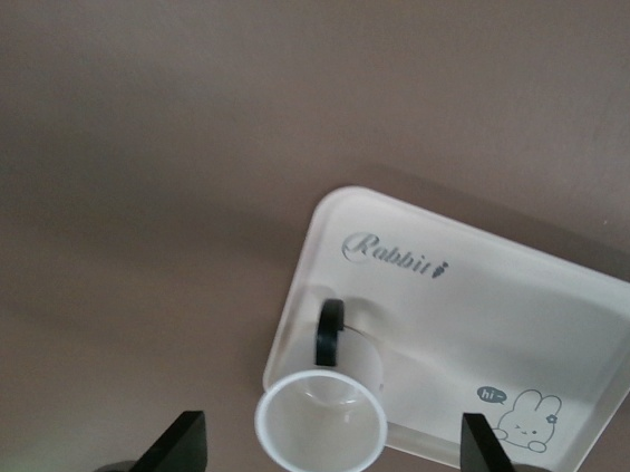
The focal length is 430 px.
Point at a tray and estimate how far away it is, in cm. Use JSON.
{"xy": [484, 324], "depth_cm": 37.2}
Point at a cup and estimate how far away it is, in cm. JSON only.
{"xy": [320, 418], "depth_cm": 37.8}
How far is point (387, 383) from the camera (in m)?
0.396
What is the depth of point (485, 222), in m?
0.347
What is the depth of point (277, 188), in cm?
34.7
